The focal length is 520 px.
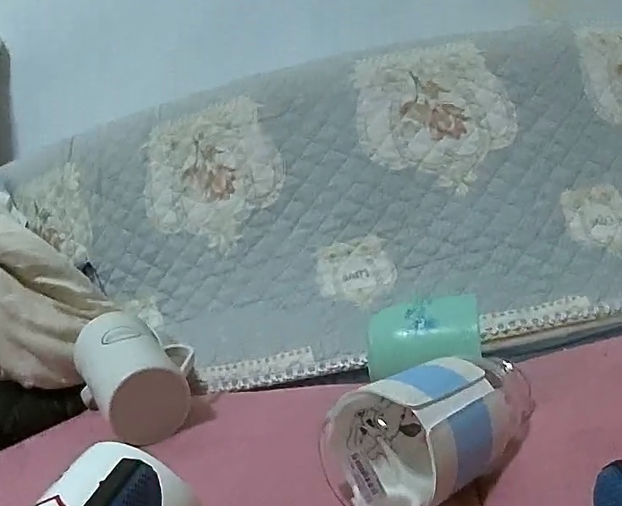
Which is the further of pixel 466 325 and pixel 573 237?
pixel 573 237

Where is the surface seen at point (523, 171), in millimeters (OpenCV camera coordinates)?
(242, -99, 563)

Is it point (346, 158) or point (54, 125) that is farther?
point (54, 125)

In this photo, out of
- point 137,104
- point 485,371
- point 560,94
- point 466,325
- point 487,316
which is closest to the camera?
point 485,371

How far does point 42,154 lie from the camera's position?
73.8cm

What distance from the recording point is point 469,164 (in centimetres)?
58.0

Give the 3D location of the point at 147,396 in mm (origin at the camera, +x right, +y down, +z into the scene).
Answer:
(-129, 107, 381)

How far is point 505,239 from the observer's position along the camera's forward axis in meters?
0.55

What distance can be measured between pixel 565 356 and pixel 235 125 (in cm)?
47.6

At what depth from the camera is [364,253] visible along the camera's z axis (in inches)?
23.14

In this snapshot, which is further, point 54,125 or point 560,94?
point 54,125

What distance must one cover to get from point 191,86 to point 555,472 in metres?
0.70

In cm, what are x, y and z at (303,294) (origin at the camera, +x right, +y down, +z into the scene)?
(-0.9, 4.7, 59.1)

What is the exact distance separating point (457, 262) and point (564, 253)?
0.401 feet

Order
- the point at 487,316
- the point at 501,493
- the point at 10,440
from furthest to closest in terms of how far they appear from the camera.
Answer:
the point at 487,316 > the point at 10,440 > the point at 501,493

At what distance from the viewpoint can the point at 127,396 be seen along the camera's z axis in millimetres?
371

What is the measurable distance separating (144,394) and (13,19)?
81.3 cm

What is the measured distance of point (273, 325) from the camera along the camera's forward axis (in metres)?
0.58

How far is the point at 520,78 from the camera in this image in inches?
22.78

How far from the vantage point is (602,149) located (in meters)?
0.54

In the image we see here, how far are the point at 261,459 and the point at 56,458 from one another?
188mm

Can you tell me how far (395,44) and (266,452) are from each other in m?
0.51

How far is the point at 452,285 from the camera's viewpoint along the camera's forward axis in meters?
0.55
